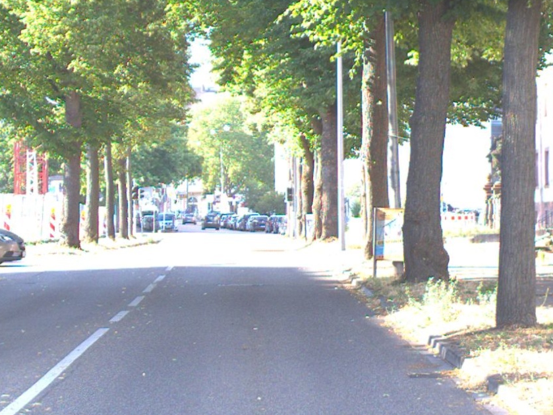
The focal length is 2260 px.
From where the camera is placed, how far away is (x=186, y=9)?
259ft

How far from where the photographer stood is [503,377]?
1837 centimetres

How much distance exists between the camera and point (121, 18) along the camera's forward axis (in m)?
67.0

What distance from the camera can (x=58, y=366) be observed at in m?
20.9

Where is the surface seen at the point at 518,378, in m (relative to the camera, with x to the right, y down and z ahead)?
(1.95, 1.37, 18.25)

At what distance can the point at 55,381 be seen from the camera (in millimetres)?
19064

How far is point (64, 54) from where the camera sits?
67512 mm

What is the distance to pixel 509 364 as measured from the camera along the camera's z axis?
19247 millimetres

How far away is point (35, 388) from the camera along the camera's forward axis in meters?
18.4

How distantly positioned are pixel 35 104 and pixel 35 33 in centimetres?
312

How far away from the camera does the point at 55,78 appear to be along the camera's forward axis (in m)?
72.6

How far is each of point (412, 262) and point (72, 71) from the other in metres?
36.2

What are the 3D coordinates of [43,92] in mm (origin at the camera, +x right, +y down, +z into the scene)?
(-7688, -3749, 74481)

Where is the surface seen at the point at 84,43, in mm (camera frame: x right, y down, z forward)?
(-5652, -4806, 66578)
